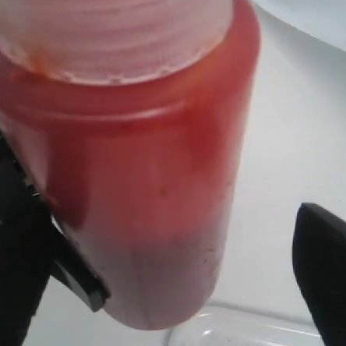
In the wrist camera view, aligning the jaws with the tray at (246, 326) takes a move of 5.9cm to the right and 16.0cm down.
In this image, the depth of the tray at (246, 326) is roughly 29.4cm.
